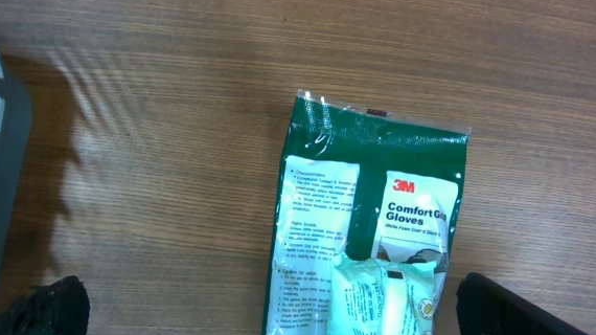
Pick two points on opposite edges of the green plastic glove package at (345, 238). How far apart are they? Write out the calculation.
Physical size ≈ 12.7 cm
Edge pixels: (275, 224), (449, 259)
Size in the image = √((449 - 275)² + (259 - 224)²) = 177 px
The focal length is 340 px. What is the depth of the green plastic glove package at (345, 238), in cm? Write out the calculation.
Depth = focal length · physical size / size in the image = 340 · 12.7 / 177 = 24.4 cm
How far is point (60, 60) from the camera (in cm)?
23.2
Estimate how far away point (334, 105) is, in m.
0.232
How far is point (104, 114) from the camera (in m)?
0.234
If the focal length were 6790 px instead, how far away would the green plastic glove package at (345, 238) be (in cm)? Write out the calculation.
Depth = focal length · physical size / size in the image = 6790 · 12.7 / 177 = 487.2 cm
